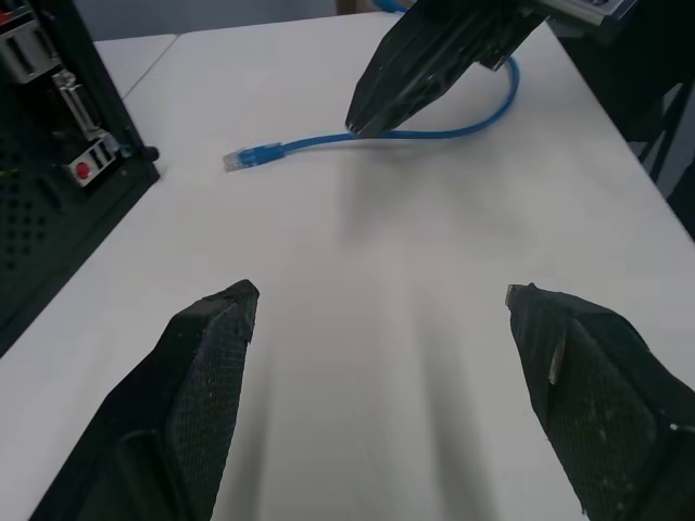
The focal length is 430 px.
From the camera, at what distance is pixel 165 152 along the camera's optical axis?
0.315 meters

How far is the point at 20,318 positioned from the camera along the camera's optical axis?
0.688 feet

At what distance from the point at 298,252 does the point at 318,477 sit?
0.113 metres

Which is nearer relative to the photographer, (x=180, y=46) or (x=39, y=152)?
(x=39, y=152)

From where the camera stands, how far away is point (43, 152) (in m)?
0.214

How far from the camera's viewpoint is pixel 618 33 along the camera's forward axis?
13.8 cm

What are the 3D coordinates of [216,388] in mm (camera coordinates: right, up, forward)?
(-23, -22, 76)

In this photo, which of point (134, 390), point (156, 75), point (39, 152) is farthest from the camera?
point (156, 75)

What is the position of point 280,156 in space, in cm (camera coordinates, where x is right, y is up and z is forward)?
(-4.5, 7.2, 28.9)

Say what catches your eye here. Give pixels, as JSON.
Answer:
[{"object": "blue ethernet cable", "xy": [434, 132]}]

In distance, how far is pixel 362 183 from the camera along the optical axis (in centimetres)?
26.1

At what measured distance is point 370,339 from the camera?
188mm

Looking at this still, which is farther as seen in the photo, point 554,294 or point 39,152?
point 39,152

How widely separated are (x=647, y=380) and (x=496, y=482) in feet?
0.331

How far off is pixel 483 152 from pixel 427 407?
0.172 metres

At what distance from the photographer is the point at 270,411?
6.65 inches

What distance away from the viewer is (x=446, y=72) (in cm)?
16.3
